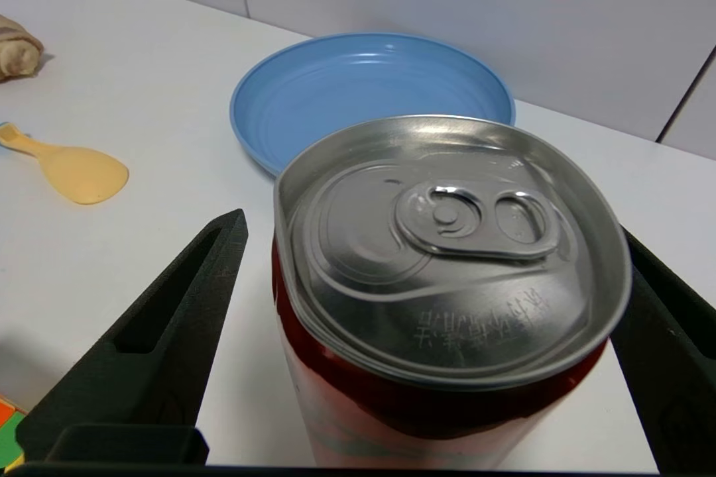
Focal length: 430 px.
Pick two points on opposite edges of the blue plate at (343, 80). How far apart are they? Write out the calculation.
Physical size: about 20.1 cm
Edges: (231, 120), (486, 66)
Apparent size = sqrt((486 - 231)^2 + (120 - 66)^2) = 261 px
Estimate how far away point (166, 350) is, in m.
0.073
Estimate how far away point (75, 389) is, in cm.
6.6
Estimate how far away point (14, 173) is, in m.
0.304
